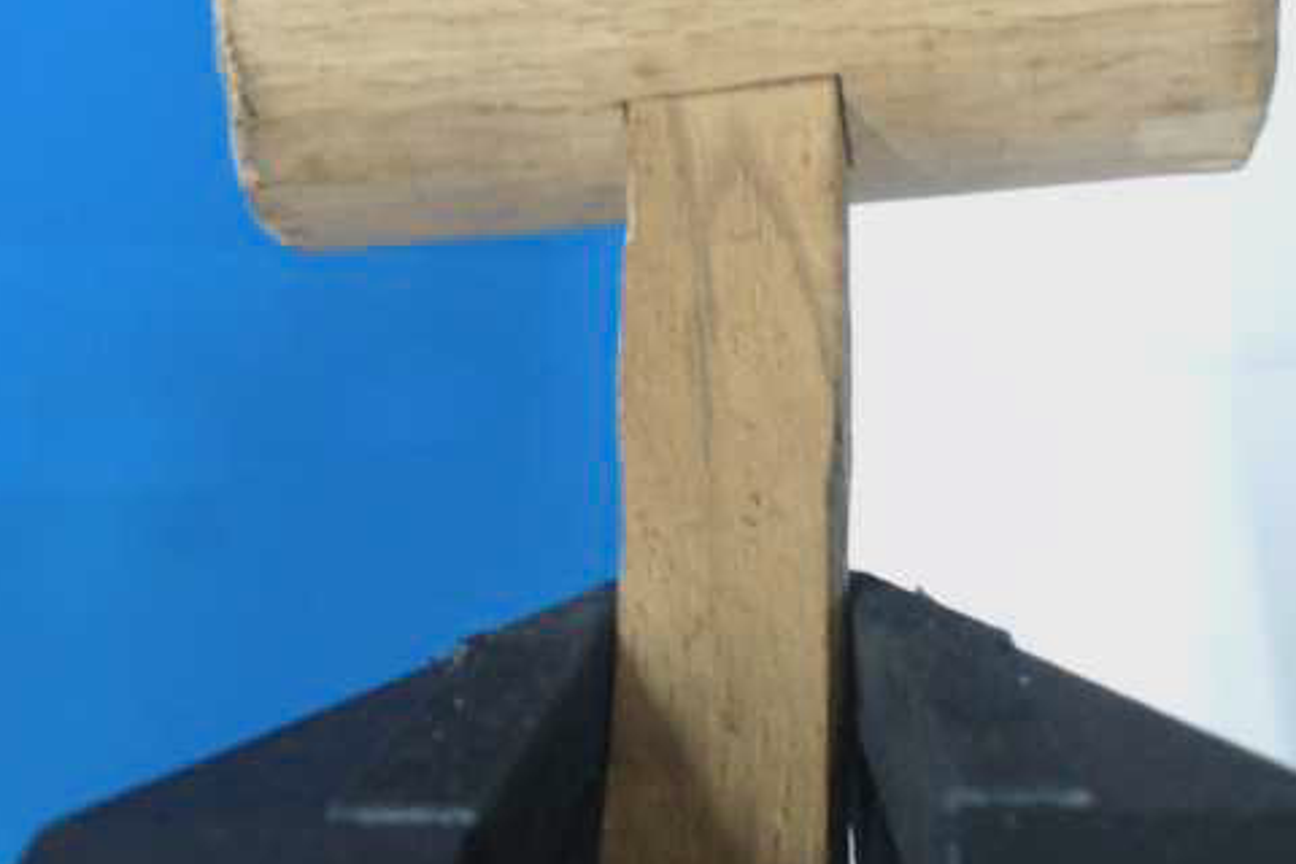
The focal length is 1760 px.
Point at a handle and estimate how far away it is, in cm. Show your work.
Location: (733, 535)
Edges: (619, 592), (837, 593)
Apparent span = √((837 − 619)² + (593 − 592)²) = 218 px
Actual span ≈ 1.7 cm
Distance = focal length × actual span / apparent span = 1760 × 1.7 / 218 = 13.7 cm
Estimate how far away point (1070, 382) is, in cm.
34.9
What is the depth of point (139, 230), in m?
0.390
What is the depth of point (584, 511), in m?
0.346
